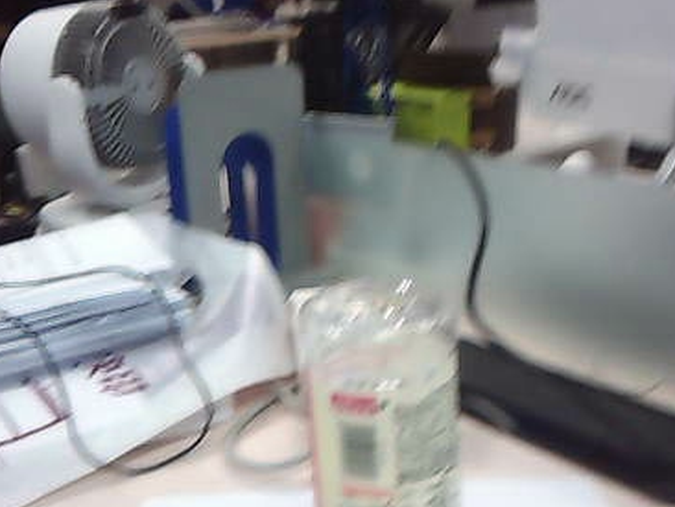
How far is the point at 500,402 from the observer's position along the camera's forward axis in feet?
2.099

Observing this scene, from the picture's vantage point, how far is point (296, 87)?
891 millimetres

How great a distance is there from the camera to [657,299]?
67.3 cm

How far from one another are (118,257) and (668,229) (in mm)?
470

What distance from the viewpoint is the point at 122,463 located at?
1.954 ft

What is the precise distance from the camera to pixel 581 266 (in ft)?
2.340

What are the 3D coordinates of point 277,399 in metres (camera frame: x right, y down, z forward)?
(-0.049, 0.118, 0.674)

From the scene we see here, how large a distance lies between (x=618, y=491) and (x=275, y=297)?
324 mm

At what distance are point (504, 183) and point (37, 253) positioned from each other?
444mm

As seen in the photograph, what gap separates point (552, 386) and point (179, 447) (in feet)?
0.959

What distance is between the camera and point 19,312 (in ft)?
2.169

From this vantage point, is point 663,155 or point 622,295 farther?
point 663,155

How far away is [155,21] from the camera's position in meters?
1.019

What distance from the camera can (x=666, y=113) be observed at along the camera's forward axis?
0.825m

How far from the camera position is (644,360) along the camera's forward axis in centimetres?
69.7

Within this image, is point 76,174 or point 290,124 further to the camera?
point 76,174

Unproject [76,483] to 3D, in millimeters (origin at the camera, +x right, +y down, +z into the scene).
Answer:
(-183, 162, 573)

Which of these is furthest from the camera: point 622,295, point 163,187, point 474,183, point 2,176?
point 2,176

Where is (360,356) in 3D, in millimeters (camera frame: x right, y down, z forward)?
(9, 40, 324)

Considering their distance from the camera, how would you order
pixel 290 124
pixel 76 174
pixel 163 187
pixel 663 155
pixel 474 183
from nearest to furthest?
pixel 474 183 < pixel 663 155 < pixel 290 124 < pixel 76 174 < pixel 163 187

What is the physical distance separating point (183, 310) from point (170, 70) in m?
0.437

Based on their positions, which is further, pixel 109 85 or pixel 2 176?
pixel 2 176

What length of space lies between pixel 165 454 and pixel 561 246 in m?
0.371
